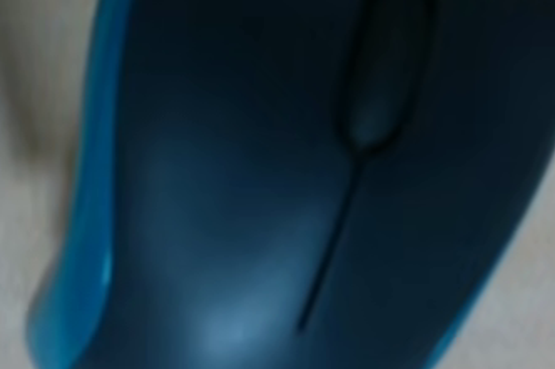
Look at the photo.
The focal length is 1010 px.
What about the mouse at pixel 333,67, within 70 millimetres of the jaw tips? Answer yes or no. yes
